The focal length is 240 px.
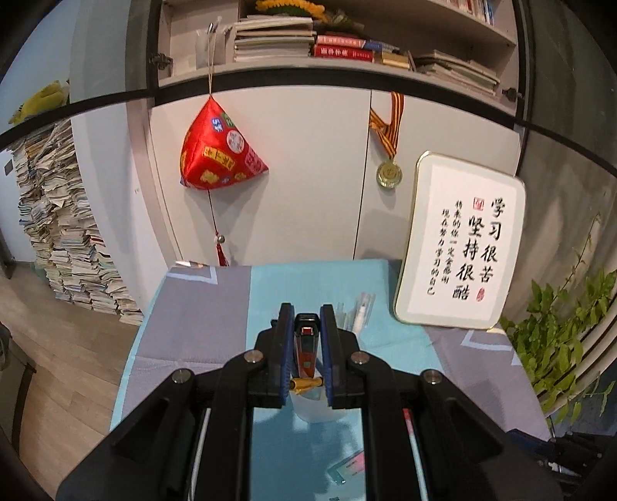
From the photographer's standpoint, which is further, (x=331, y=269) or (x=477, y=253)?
(x=331, y=269)

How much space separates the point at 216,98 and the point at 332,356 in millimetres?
533

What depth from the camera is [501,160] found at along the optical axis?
49.6 centimetres

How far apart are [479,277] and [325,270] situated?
25.6cm

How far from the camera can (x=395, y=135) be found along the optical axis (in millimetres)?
468

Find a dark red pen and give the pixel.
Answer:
[307, 353]

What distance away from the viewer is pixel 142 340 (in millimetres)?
265

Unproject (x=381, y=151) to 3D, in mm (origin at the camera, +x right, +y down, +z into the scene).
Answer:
(166, -233, 500)

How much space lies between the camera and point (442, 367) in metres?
0.251

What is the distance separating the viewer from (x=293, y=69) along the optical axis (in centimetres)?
39.8

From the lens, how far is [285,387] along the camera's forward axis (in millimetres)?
66

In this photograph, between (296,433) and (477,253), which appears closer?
(296,433)

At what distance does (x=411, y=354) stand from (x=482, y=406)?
133 mm

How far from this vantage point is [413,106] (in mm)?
433

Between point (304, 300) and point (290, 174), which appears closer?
point (304, 300)

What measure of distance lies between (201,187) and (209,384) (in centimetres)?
42.4

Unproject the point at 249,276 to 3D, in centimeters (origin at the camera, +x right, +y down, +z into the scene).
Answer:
(-10.3, 4.2, 39.3)

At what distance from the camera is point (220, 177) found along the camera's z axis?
407mm
